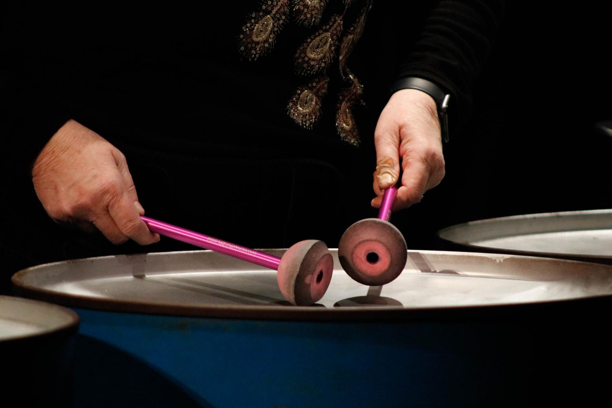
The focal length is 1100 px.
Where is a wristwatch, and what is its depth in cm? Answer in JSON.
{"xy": [432, 93], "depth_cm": 108.2}
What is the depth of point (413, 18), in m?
1.413
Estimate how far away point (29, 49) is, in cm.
89.1
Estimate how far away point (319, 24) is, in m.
1.010
